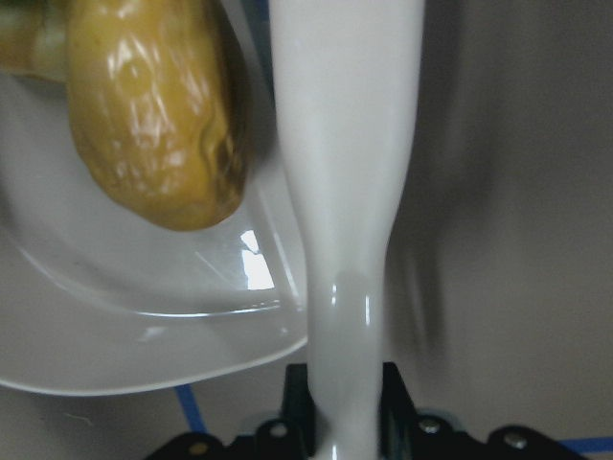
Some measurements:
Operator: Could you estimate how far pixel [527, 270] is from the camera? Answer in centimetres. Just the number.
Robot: 20.1
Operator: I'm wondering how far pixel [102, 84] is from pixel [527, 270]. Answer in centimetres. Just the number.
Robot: 18.7
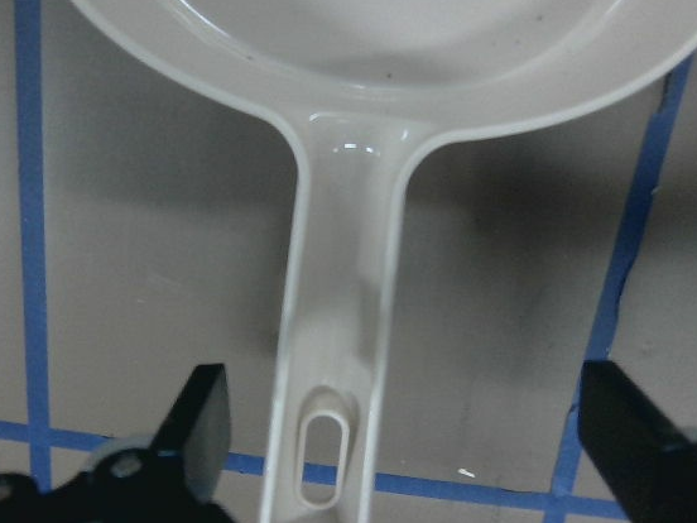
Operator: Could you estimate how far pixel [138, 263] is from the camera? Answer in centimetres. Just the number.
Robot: 23.9
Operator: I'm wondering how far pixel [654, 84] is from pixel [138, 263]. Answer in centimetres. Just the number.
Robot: 21.2
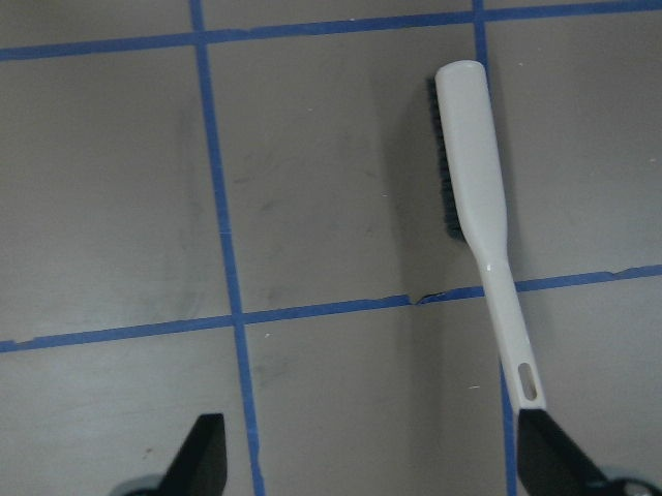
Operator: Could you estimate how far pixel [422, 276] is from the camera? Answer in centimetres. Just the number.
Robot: 42.6
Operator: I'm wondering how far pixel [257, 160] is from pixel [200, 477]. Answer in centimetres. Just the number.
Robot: 31.5
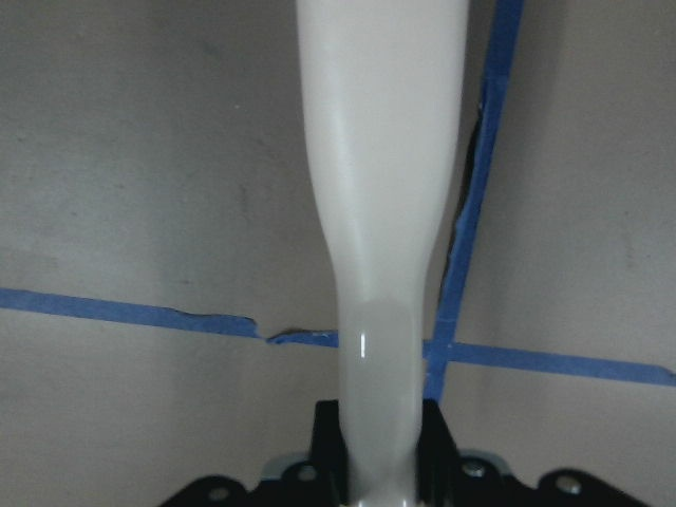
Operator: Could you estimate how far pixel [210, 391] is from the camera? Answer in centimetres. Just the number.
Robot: 23.0
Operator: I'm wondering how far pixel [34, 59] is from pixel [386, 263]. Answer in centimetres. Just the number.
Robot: 15.6
